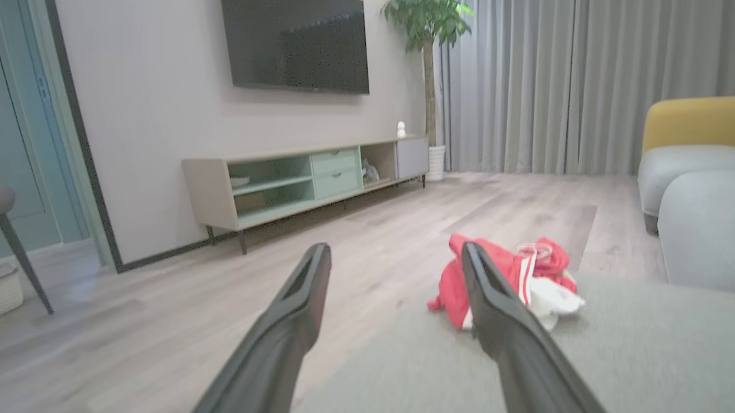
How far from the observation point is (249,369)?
0.061m

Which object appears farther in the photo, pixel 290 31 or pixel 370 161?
pixel 370 161

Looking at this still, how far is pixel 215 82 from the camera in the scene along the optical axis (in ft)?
6.410

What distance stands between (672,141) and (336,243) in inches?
96.03

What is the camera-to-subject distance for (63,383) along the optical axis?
91.9cm

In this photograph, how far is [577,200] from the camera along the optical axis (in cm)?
226.0

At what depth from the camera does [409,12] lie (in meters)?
3.056

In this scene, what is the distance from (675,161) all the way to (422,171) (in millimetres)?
1881

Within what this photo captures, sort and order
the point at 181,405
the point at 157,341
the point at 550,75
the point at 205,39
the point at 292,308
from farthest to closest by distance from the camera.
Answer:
1. the point at 550,75
2. the point at 205,39
3. the point at 157,341
4. the point at 181,405
5. the point at 292,308

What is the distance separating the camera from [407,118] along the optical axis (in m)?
3.464

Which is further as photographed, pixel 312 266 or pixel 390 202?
pixel 390 202

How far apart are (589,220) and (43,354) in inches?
97.53

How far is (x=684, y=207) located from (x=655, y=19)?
111.17 inches

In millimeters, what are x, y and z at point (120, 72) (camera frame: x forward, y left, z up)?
(1615, 1134, 616)

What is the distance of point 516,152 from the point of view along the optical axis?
3.588 meters

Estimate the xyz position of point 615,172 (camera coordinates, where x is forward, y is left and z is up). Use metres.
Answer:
(3.060, -2.411, 0.336)

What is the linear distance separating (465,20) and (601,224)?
8.424ft

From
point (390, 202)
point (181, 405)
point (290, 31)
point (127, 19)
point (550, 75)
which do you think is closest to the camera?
point (181, 405)

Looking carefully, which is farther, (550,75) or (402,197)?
(550,75)

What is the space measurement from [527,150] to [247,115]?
283.0cm

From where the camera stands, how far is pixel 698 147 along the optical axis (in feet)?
5.933

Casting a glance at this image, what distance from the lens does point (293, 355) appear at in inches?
2.75

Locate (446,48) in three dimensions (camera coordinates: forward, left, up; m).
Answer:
(3.865, -0.914, 1.825)
